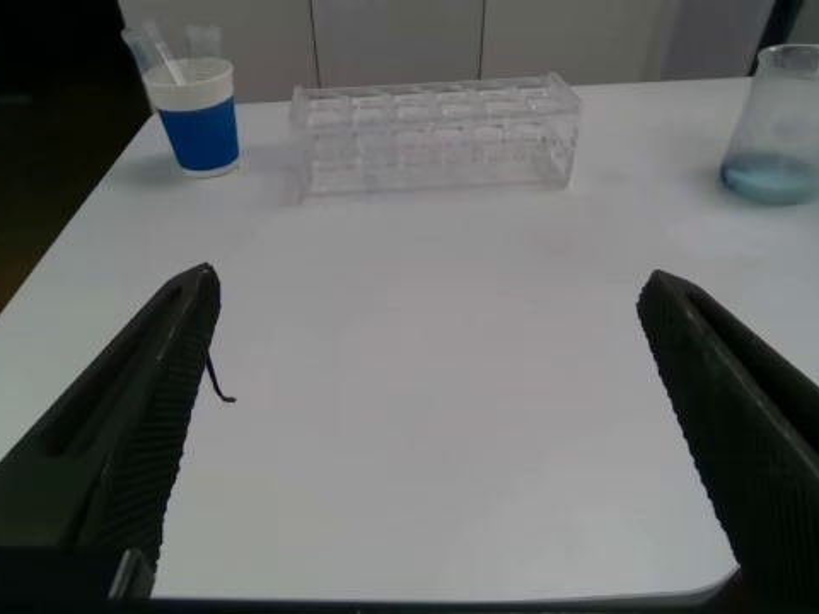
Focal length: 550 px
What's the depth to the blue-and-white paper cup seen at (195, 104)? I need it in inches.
About 18.6 in
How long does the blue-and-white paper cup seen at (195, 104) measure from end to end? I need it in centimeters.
About 10.4 cm
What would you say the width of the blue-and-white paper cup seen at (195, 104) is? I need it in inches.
About 2.5 in
